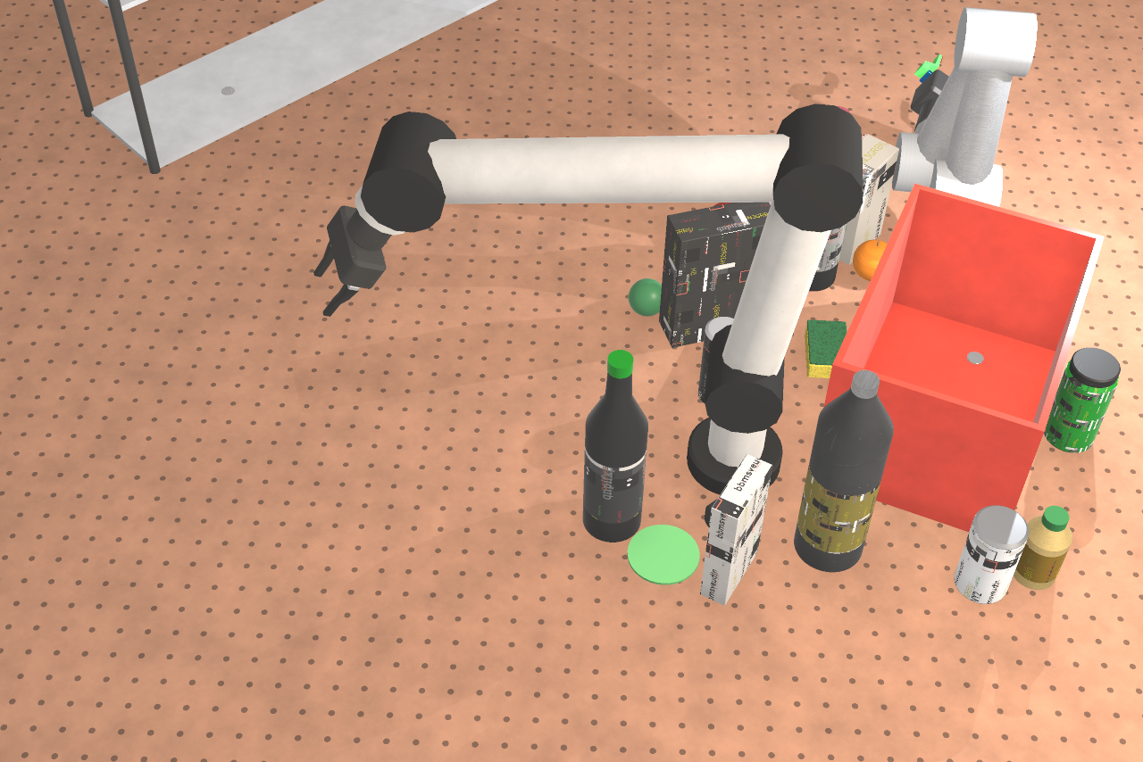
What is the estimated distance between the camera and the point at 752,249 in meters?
2.057

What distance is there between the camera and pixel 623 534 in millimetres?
1912

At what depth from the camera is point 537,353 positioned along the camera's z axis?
2145 millimetres

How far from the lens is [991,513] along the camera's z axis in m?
1.805

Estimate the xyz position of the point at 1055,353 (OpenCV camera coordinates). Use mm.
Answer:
(689, -39, 2136)

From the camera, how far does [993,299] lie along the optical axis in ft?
7.023

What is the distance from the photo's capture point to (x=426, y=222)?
67.73 inches

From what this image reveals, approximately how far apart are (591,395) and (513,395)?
0.108 metres

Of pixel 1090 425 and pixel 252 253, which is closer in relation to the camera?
pixel 1090 425

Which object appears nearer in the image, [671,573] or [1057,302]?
[671,573]

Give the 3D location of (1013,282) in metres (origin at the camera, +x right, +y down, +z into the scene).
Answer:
(0.622, -0.139, 2.105)

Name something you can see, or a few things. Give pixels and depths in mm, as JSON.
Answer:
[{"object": "can", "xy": [991, 554], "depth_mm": 1787}, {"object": "sponge", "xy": [822, 345], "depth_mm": 2117}]

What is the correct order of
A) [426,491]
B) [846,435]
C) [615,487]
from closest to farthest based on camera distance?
[846,435], [615,487], [426,491]

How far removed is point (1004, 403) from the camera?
2088mm

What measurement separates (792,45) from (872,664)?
4.198 ft

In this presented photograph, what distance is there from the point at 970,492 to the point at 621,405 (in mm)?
475

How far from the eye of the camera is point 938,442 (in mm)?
1850

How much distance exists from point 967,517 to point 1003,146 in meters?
0.823
